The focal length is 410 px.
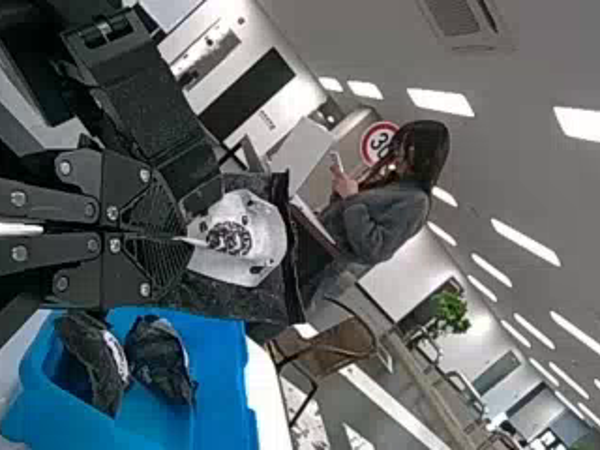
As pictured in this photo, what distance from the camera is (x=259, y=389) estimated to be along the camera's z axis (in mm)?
703

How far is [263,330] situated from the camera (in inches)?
57.08

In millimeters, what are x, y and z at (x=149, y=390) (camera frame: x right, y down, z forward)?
(-181, 201, 500)

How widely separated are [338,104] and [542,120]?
11.222 feet

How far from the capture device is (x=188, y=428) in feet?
1.603

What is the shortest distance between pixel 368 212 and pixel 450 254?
4.803 meters

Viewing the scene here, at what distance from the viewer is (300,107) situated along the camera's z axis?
5.858 m

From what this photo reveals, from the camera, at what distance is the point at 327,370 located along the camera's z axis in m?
1.959

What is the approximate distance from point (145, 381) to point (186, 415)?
0.065 meters

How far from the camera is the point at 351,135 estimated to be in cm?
554.5

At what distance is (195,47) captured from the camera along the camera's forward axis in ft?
17.412

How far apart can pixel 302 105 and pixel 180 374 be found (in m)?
5.678

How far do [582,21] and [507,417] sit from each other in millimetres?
5290

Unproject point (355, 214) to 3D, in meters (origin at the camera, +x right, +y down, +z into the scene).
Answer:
(0.198, -0.037, 1.437)

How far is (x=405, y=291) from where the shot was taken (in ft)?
18.827

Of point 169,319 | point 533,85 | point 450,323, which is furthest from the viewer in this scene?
point 450,323

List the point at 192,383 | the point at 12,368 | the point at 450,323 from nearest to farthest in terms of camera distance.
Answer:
the point at 12,368 < the point at 192,383 < the point at 450,323

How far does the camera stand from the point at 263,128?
5.805 meters

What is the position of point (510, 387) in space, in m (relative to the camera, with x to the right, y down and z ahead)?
(3.003, 2.312, 5.605)

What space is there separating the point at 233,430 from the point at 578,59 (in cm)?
282.5

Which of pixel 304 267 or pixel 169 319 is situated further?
pixel 304 267

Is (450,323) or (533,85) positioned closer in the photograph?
(533,85)

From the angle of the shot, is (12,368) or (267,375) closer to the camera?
(12,368)
